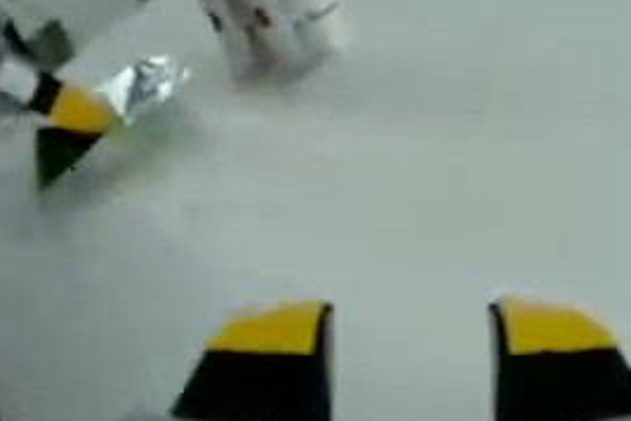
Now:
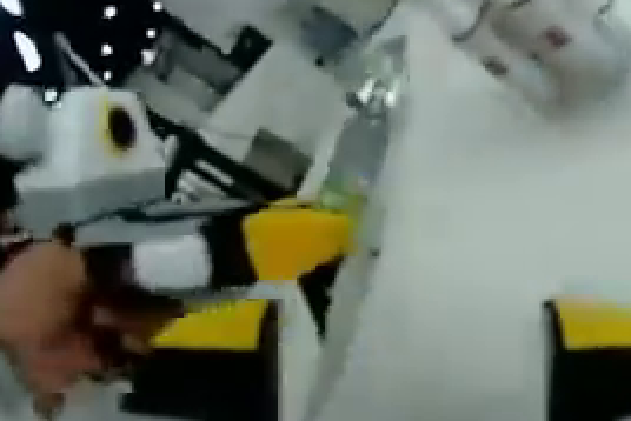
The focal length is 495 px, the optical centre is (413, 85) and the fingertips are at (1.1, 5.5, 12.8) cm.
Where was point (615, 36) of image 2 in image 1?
[310, 38]
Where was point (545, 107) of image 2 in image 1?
[239, 69]
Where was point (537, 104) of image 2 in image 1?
[234, 65]
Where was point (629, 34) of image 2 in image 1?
[326, 41]
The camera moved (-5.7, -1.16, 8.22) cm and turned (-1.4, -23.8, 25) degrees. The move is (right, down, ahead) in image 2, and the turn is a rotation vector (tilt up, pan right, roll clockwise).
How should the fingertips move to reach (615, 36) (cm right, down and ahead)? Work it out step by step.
In image 1: (310, 38)
Lens distortion: too large to triangulate
Depth ≈ 27.3 cm
Right of the camera ≈ 11.9 cm
Down from the camera ≈ -2.9 cm
From the fingertips = (right, down, depth) − fingertips = (11.9, -2.9, 27.3) − (1.1, 5.5, 12.8) = (10.8, -8.4, 14.5) cm
If I closed now, would that point be between the fingertips? no
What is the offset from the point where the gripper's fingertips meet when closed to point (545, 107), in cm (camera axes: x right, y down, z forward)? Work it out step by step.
In image 1: (239, 69)
Lens distortion: too large to triangulate
Depth ≈ 31.7 cm
Right of the camera ≈ 8.7 cm
Down from the camera ≈ 1.4 cm
From the fingertips = (right, down, depth) − fingertips = (8.7, 1.4, 31.7) − (1.1, 5.5, 12.8) = (7.6, -4.1, 18.9) cm
If I closed now, would that point be between the fingertips? no
